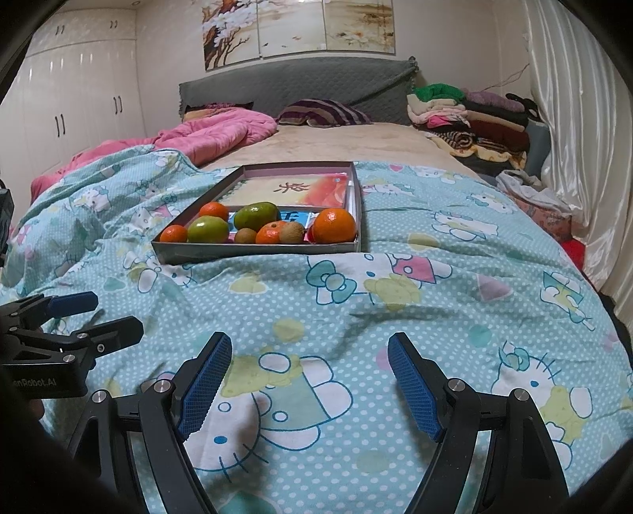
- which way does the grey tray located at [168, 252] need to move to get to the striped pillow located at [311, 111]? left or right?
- Right.
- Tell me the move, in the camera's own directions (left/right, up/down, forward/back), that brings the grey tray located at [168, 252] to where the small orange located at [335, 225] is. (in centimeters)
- Right: 17 centimeters, up: 2 centimeters and back: 3 centimeters.
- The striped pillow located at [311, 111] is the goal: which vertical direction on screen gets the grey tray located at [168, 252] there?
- Up.
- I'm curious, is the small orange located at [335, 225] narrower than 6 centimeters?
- Yes.
